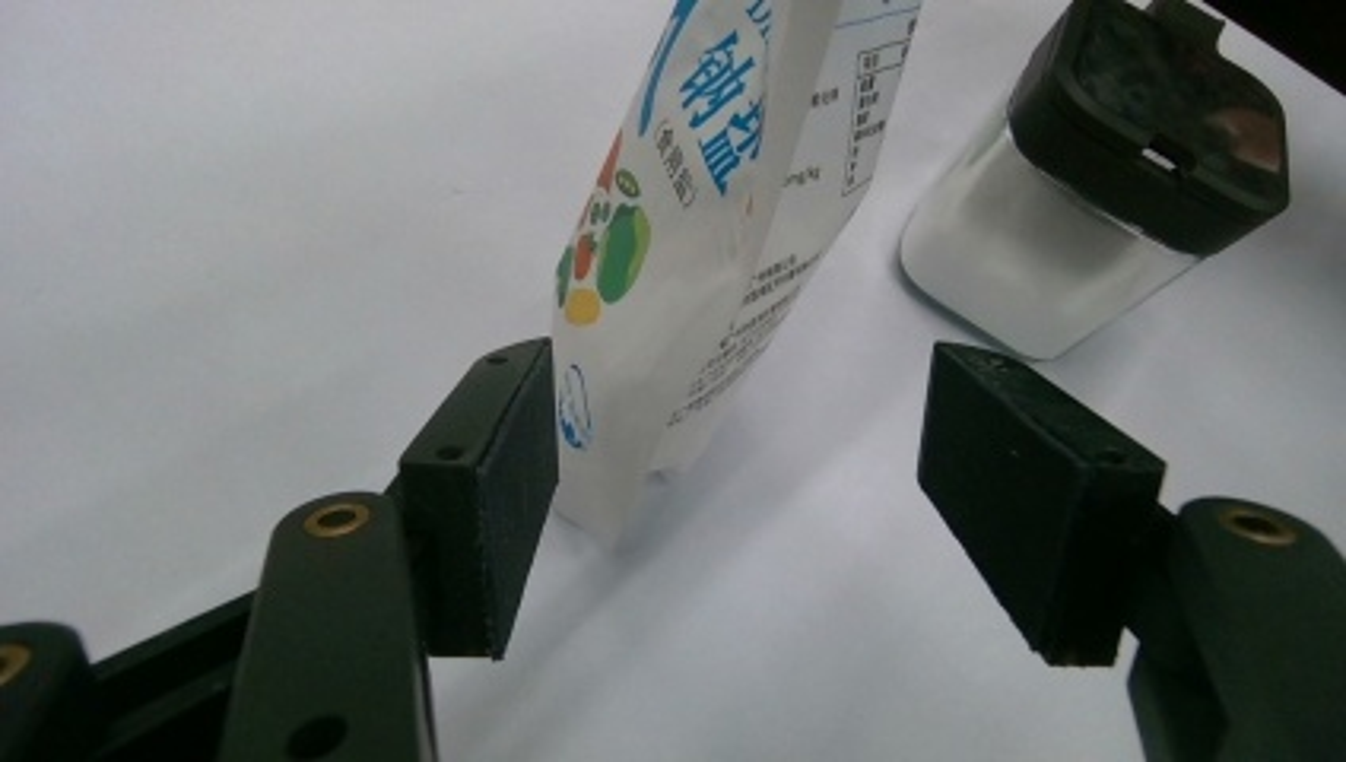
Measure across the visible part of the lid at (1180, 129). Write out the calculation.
Real size: about 7.9 cm
Edge pixels: (1045, 37), (1286, 202)
Size in pixels = sqrt((1286 - 1045)^2 + (202 - 37)^2) = 292 px
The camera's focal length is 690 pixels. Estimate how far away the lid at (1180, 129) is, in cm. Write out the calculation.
Depth = focal length * real size / size in pixels = 690 * 7.9 / 292 = 18.7 cm
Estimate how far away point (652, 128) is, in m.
0.128
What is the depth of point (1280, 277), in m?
0.324
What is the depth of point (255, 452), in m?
0.165
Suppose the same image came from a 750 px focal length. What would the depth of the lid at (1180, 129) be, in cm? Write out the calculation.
Depth = focal length * real size / size in pixels = 750 * 7.9 / 292 = 20.3 cm
